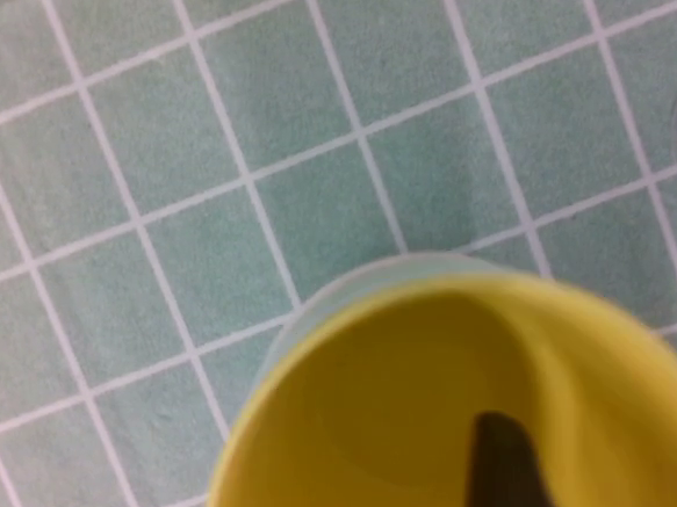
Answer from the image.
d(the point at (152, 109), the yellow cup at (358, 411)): 12.8cm.
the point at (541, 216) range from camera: 24.7cm.
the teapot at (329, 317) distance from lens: Not in view.
